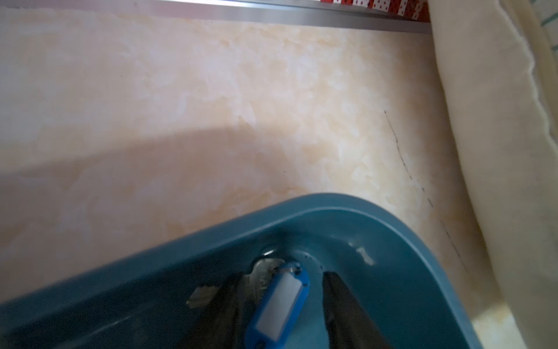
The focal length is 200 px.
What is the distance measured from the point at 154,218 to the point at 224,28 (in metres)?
0.151

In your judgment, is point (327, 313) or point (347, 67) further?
point (347, 67)

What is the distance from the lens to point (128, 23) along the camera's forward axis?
142 millimetres

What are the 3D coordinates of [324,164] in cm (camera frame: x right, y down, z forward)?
(3.3, -0.6, 15.4)

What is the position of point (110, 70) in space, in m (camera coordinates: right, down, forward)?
(-0.113, -0.063, 0.129)

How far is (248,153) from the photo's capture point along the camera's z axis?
0.139 m

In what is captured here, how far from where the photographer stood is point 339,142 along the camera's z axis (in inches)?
6.46

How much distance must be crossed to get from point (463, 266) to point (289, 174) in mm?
163

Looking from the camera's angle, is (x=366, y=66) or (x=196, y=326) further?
(x=366, y=66)

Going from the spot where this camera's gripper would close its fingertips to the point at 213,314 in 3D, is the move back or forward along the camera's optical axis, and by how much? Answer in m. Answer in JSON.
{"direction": "back", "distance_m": 0.027}

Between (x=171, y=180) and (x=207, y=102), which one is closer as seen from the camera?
(x=171, y=180)

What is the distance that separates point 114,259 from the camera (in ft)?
0.331

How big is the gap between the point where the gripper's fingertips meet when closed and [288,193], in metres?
0.056

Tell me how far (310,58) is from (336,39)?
4.5cm

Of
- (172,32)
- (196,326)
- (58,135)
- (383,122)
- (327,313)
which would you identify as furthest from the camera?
(383,122)

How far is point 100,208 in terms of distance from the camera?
0.106 m

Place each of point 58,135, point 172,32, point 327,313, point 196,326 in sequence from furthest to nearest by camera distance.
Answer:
1. point 172,32
2. point 58,135
3. point 327,313
4. point 196,326

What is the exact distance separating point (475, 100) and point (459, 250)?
114 mm

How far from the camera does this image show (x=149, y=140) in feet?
0.404

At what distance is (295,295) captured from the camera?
0.345 ft

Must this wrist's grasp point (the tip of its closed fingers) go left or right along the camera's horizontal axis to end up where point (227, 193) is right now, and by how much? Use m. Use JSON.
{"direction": "left", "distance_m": 0.035}

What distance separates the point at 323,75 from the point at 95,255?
0.200 metres

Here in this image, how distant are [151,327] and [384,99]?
0.779ft

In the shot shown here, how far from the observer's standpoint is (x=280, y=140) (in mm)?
149

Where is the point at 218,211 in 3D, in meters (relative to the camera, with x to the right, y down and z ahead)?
(-0.039, 0.023, 0.122)

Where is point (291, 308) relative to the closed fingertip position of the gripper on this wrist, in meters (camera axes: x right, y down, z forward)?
(0.005, 0.016, 0.008)

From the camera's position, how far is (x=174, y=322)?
9.6 centimetres
